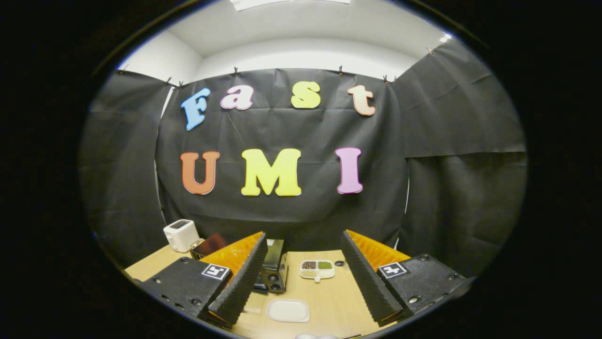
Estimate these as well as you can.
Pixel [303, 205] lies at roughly 851 mm from the camera.
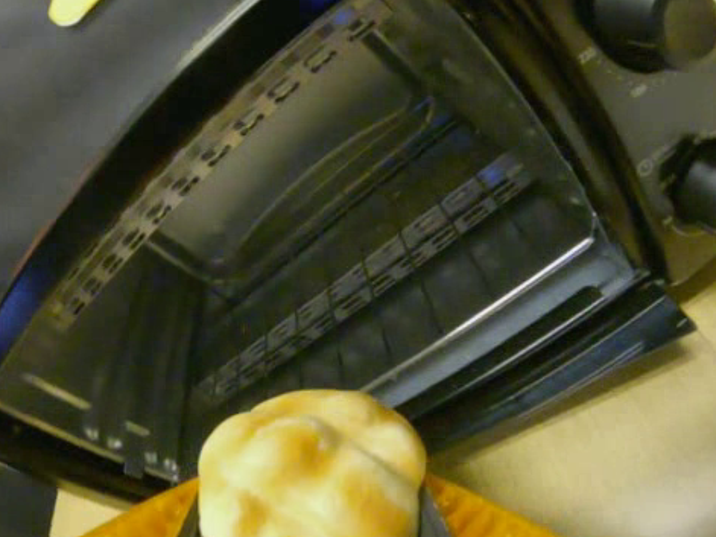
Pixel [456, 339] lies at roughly 214 mm from the camera.
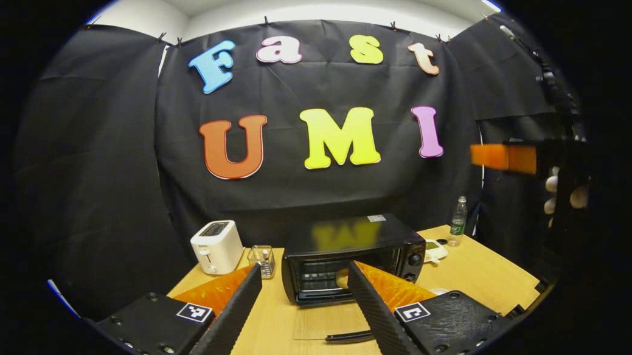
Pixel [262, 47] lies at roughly 697 mm from the camera.
